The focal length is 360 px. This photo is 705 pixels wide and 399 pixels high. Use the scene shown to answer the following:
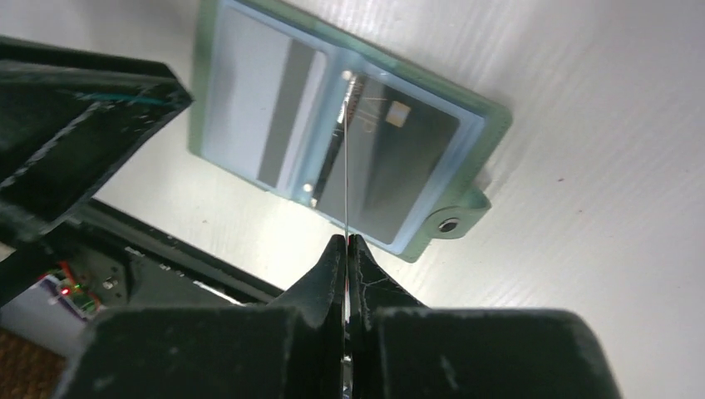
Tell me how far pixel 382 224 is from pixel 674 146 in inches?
5.40

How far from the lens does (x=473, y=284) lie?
224 millimetres

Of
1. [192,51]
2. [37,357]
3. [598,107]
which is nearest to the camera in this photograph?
[598,107]

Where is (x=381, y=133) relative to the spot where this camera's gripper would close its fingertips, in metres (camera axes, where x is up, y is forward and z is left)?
(0.050, 0.030, -0.017)

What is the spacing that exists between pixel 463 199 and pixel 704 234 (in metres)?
0.110

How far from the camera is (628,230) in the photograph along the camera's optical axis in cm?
17.6

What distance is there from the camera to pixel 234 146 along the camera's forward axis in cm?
21.1

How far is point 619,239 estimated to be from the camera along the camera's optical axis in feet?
0.591

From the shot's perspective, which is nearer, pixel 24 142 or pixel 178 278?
pixel 24 142

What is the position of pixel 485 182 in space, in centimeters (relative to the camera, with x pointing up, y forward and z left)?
(0.9, 18.5, -6.9)

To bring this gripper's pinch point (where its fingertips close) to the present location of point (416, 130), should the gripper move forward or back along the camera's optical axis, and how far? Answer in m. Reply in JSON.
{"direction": "forward", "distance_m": 0.024}

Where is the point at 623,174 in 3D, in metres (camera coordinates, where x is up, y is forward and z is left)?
(0.012, 0.163, -0.125)

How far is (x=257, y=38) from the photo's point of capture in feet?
0.566

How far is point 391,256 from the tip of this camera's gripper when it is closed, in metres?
0.087

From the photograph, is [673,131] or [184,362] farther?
[673,131]

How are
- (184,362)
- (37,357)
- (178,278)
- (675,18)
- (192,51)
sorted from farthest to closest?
(37,357) > (178,278) > (192,51) > (675,18) > (184,362)

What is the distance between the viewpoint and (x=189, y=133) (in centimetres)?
21.8

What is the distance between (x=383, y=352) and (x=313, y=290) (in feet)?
0.188

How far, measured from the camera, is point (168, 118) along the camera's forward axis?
16.9 cm

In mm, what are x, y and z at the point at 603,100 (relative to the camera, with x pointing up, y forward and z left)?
(42, 150, -106)

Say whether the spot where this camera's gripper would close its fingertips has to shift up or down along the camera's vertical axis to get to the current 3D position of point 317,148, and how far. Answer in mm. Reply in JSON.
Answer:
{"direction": "up", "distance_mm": 45}

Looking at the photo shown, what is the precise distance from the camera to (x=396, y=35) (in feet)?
0.525

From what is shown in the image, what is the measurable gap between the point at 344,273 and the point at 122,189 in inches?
9.65

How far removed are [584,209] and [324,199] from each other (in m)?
0.135

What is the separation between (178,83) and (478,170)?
15.2cm

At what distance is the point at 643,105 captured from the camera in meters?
0.147

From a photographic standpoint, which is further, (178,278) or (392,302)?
(178,278)
